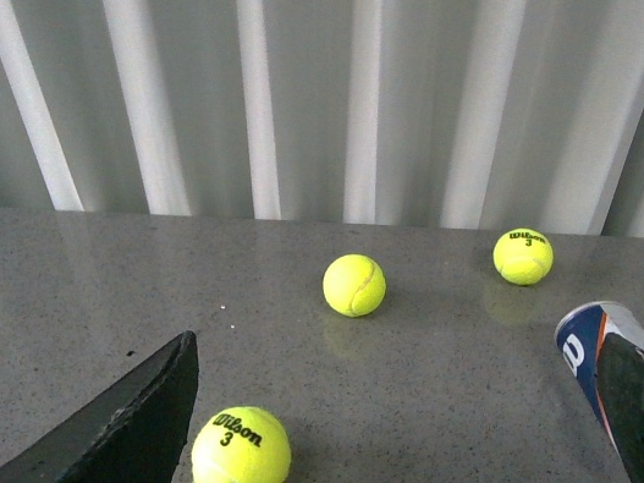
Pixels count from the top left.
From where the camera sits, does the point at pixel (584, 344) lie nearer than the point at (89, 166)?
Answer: Yes
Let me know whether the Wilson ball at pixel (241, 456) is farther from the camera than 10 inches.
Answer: Yes
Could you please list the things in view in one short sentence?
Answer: There are three yellow tennis balls and a blue, white and orange can on a dark speckled surface, with a pale ridged curtain or panel behind them.
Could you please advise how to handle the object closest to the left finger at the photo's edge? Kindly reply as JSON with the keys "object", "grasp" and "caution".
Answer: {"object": "yellow tennis ball marked Wilson 3", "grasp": "close the fingers evenly on opposite sides, around its middle", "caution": "avoid nudging it first, as it can roll away"}
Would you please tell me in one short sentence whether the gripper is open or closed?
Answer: The gripper is open, with its two dark fingers spread wide apart.
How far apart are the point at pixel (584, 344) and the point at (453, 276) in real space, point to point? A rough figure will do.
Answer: Approx. 9 inches
